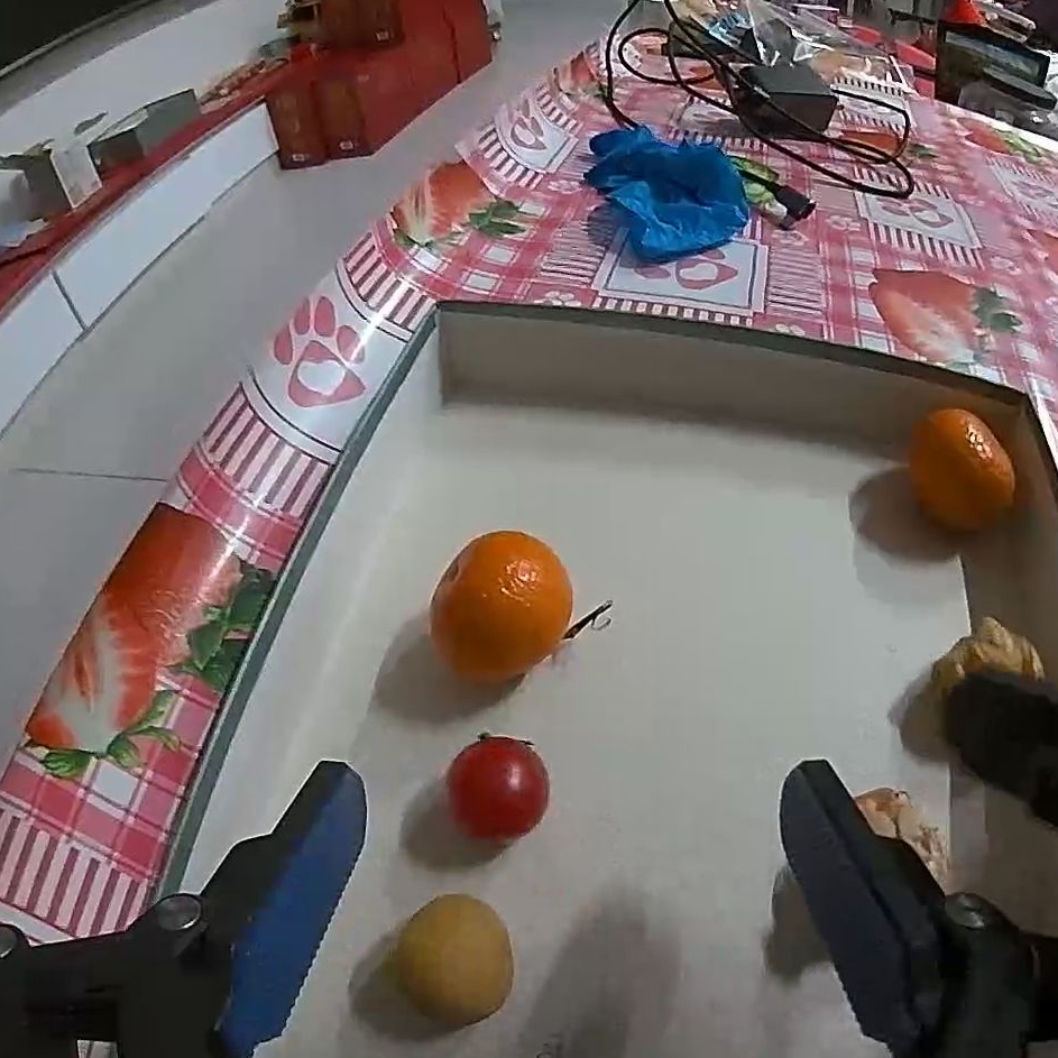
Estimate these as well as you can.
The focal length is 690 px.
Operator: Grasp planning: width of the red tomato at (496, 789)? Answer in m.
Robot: Around 0.023 m across.
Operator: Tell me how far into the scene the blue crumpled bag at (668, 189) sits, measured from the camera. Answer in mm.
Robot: About 308 mm from the camera.
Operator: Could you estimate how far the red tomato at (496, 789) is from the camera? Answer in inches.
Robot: I'd estimate 5.4 in.
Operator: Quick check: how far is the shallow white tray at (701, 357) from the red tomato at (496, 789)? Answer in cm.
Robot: That's roughly 14.9 cm.
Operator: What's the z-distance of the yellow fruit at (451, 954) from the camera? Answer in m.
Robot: 0.117 m from the camera.
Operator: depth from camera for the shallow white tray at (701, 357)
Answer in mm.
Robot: Approximately 210 mm.
